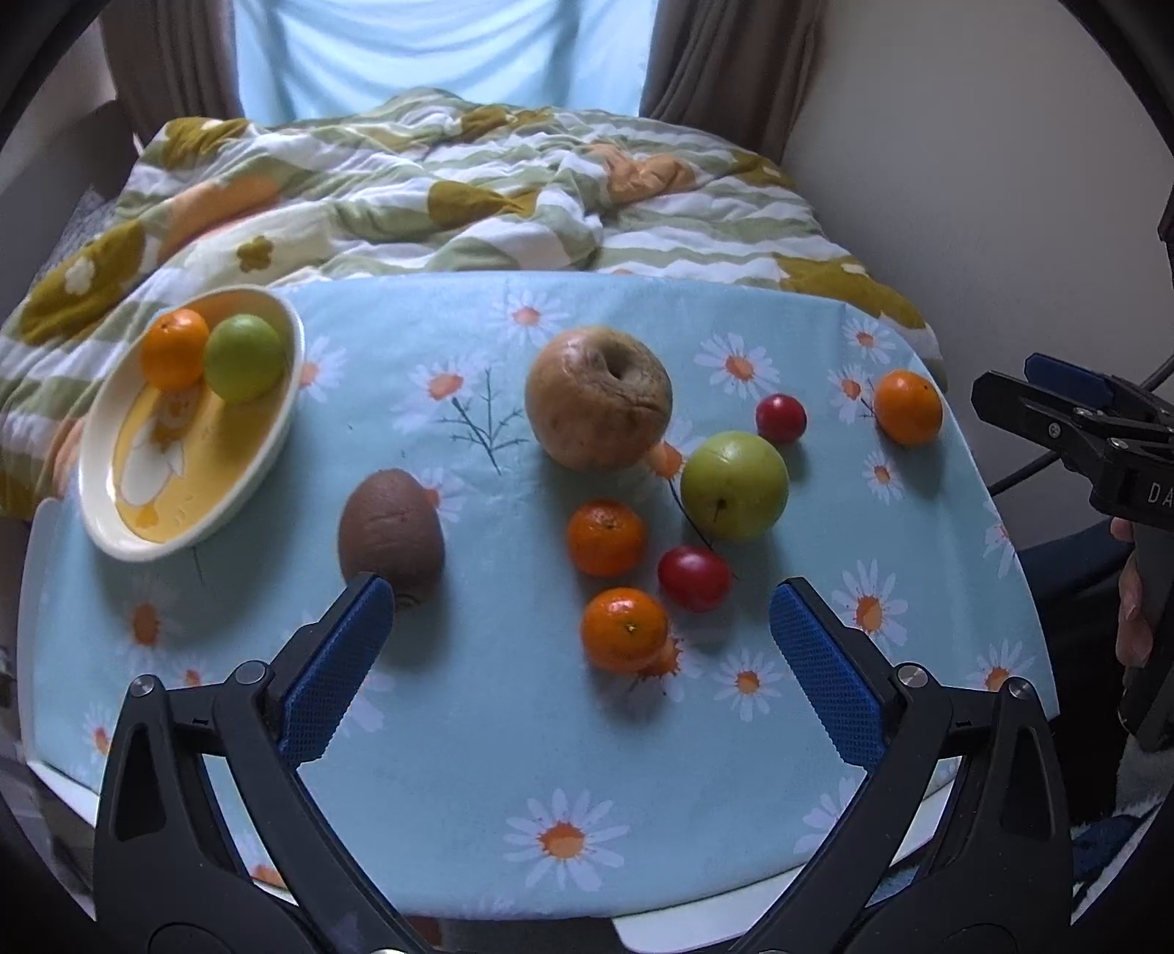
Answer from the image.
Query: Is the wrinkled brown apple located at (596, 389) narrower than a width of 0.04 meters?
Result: no
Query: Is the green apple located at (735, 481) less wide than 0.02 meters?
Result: no
